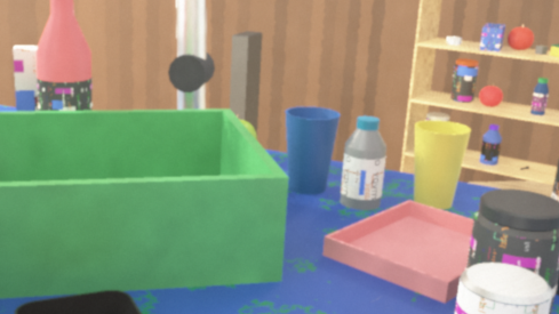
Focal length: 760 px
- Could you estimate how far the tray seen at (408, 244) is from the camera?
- Roughly 94.2 cm.
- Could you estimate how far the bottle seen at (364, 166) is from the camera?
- Roughly 103.9 cm.
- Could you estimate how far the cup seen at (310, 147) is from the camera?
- Roughly 107.6 cm.
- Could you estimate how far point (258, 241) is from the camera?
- Roughly 80.8 cm.
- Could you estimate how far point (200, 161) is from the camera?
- Roughly 106.9 cm.
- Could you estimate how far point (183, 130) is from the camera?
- Roughly 104.9 cm.
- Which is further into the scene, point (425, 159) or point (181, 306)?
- Farther: point (425, 159)
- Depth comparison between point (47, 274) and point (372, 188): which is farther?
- I think point (372, 188).
